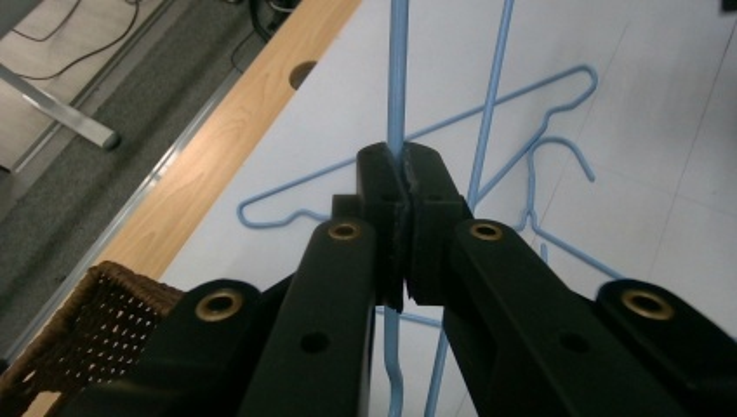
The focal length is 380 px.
Q1. Work out how far pixel (183, 211) is from the camera's viewpoint.
A1. ~16.7 inches

Q2. So how far away from us is pixel (520, 365) in this picture?
A2. ~2.2 inches

Q3. How far off is pixel (624, 282) from whoever took this picture?
A3. ~2.7 inches

Q4. Is pixel (527, 249) nearer the camera than pixel (152, 169), or is it the reverse?
A4. pixel (527, 249)

Q5. How far does the camera sit from pixel (682, 70)?
A5. ~14.6 inches

Q6. Please determine how far apart pixel (152, 169) and pixel (682, 70) are.
A6. ~53.2 inches

Q7. distance camera pixel (256, 346)
A7. ~2.4 inches

Q8. Pixel (520, 365) is how far from pixel (527, 249)?
A8. ~1.1 inches

